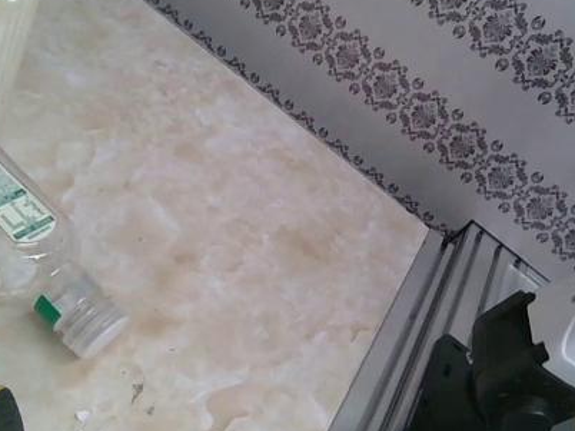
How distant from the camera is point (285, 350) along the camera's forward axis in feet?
1.503

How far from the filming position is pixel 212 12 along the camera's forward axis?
74.6 cm

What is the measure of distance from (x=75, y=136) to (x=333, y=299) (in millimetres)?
274

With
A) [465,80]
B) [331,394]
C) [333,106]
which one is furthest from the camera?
[333,106]

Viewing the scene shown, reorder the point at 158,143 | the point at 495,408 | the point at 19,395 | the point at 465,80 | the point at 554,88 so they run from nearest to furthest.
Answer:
the point at 19,395, the point at 495,408, the point at 158,143, the point at 554,88, the point at 465,80

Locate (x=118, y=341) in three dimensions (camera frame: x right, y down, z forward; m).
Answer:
(-0.119, 0.088, 0.396)

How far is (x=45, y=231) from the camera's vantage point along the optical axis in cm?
35.5

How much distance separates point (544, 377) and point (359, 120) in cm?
43.5

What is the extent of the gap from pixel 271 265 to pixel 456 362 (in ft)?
0.649

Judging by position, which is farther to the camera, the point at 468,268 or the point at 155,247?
the point at 468,268

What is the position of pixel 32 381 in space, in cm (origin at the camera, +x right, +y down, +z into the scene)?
(-16.0, 10.4, 35.3)

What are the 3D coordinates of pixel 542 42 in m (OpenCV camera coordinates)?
(0.269, -0.182, 0.584)

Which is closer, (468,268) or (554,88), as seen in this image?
(554,88)

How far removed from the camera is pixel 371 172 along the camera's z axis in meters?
0.751

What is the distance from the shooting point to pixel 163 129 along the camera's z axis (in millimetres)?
558

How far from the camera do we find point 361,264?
56.8cm

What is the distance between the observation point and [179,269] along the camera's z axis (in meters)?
0.459

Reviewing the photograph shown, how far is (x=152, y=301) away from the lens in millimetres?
430

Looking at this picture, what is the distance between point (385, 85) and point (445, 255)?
218 millimetres

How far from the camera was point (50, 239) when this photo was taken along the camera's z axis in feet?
1.165

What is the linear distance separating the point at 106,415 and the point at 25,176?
166 mm

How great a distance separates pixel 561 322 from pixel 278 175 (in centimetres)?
32.3
